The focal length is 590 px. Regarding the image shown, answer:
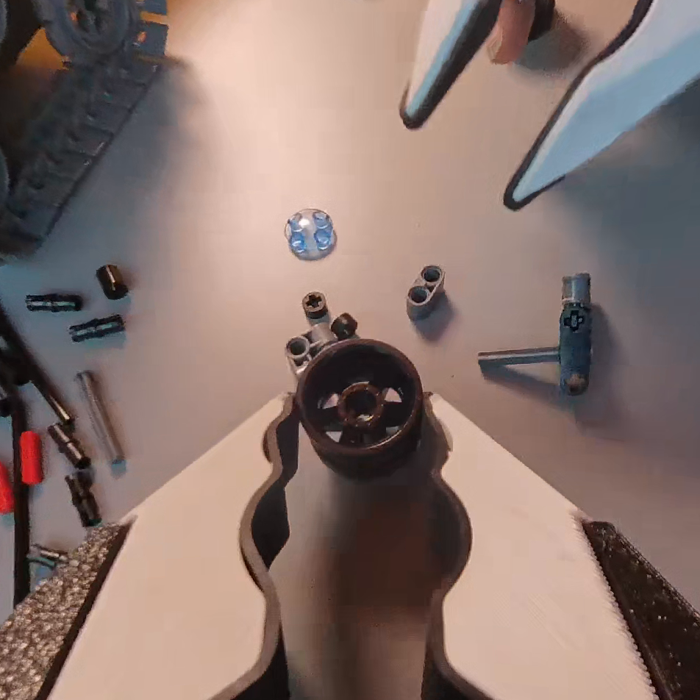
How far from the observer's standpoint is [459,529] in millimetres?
93

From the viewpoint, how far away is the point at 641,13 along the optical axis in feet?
0.451

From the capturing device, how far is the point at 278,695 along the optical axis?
0.067 meters

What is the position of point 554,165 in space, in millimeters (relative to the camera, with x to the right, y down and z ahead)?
(49, -41, 149)

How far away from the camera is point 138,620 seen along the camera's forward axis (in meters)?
0.073

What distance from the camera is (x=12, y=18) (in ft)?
0.753

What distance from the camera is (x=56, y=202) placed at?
0.219m

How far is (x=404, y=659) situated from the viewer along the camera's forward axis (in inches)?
5.28

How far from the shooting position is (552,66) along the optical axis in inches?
9.10

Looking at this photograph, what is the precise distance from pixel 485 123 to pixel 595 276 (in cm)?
7.0

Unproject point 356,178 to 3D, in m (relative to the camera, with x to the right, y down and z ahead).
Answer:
(0.003, -0.054, 0.215)

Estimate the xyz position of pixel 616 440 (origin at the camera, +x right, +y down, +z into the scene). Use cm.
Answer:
(7.3, 2.6, 15.8)

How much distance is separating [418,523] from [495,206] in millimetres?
108

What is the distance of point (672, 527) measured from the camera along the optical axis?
144mm
